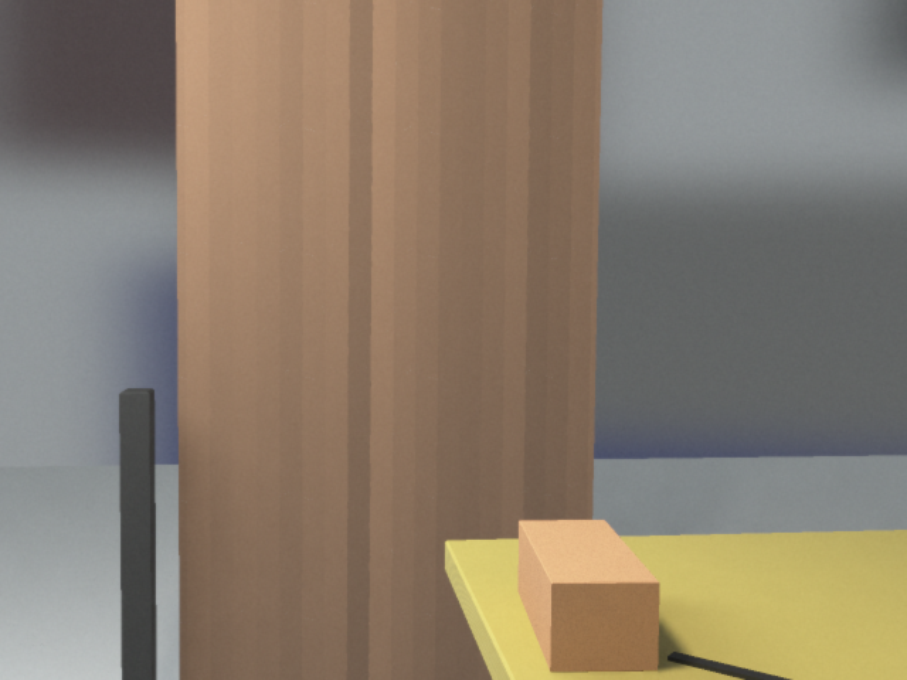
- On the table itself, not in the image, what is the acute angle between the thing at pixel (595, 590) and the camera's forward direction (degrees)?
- 3°
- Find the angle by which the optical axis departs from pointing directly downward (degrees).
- 87°
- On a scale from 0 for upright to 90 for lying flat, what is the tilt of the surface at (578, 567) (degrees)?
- 90°
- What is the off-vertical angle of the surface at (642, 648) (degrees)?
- 0°
